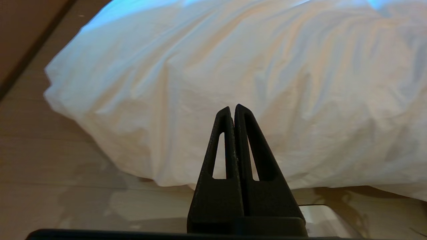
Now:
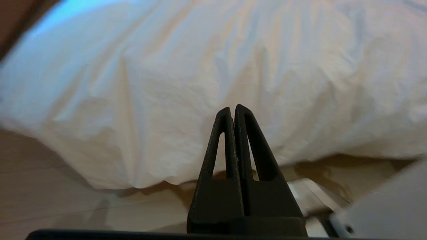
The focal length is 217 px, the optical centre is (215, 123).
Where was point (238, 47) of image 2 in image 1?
[281, 69]
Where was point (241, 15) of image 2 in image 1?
[290, 33]
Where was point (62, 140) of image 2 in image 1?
[100, 130]
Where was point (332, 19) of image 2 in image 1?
[389, 48]
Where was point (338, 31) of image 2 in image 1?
[393, 64]
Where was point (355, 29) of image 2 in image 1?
[415, 63]
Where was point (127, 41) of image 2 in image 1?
[172, 49]
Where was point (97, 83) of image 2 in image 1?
[138, 86]
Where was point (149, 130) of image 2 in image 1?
[180, 138]
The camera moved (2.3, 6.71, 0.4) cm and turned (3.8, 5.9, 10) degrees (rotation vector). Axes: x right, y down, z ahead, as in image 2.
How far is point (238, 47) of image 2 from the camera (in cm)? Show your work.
Same point in image 1: (281, 69)
Lens distortion: small
Without the rotation = (281, 69) rotated by (-3.8, -5.9, -10) degrees = (248, 77)
Parallax in y = 77 - 47 = 30 px
Pixels from centre = 77 - 123 = -46 px
Depth = (focal length * move down - pixels from centre * move ahead) / parallax = (217 * 6.71 - (-46) * 0.4) / 30 = (1456.07 - (-18.4)) / 30 = 1474.47 / 30 = 49.1 cm
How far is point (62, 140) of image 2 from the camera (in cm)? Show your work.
Same point in image 1: (100, 130)
Lens distortion: small
Without the rotation = (100, 130) rotated by (-3.8, -5.9, -10) degrees = (73, 169)
Parallax in y = 169 - 140 = 29 px
Pixels from centre = 169 - 123 = 46 px
Depth = (focal length * move down - pixels from centre * move ahead) / parallax = (217 * 6.71 - 46 * 0.4) / 29 = (1456.07 - 18.4) / 29 = 1437.67 / 29 = 49.6 cm
